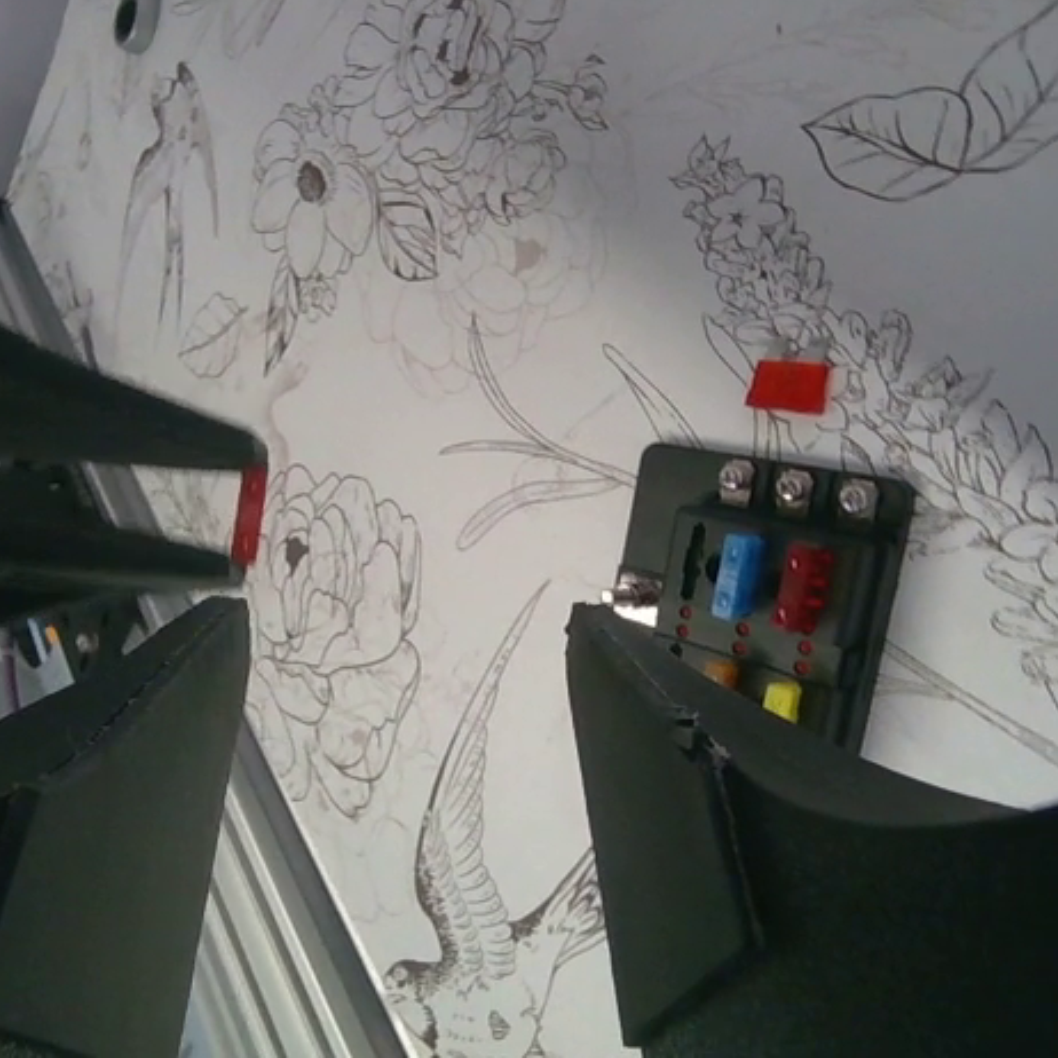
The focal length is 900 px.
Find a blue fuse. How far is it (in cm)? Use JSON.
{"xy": [740, 571], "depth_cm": 20.0}
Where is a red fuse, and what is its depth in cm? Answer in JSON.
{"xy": [802, 601], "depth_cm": 19.2}
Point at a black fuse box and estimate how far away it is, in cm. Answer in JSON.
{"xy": [816, 548], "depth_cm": 19.5}
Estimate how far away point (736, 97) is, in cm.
23.9
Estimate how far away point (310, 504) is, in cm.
36.5
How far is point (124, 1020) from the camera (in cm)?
8.9
